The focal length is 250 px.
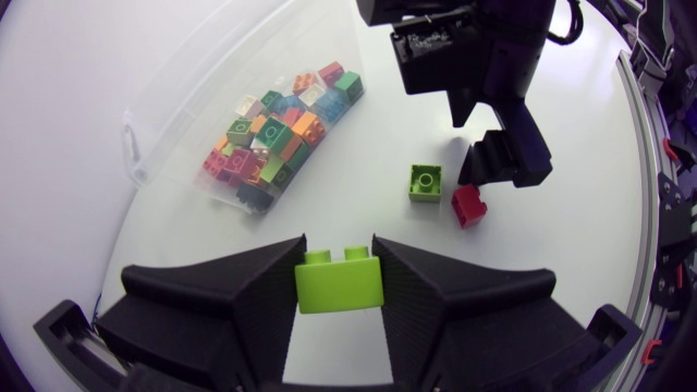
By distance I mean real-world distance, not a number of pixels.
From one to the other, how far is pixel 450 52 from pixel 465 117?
128 millimetres

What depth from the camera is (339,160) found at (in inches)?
11.56

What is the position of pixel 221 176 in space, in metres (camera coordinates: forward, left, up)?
(0.212, 0.109, 0.001)

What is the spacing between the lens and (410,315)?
0.176ft

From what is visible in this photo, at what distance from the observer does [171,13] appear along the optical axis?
37.7cm

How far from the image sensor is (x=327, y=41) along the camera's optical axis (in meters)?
0.225

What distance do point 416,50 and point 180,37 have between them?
0.579 meters

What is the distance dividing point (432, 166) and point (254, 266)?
205mm

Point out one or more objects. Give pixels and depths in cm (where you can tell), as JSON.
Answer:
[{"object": "lime brick", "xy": [340, 285], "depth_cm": 8.5}, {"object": "clear container", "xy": [153, 120]}]

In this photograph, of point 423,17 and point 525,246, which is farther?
point 525,246

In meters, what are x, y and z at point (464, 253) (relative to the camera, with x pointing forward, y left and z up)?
(0.204, -0.119, -0.071)

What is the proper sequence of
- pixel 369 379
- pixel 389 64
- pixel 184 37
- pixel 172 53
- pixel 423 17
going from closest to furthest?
pixel 423 17, pixel 369 379, pixel 172 53, pixel 389 64, pixel 184 37

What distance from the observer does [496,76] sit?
122mm

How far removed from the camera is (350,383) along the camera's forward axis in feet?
0.592

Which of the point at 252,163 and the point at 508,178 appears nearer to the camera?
the point at 508,178

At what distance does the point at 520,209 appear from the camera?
0.199m

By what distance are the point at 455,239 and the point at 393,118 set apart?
0.530 feet

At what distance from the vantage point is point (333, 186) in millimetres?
281
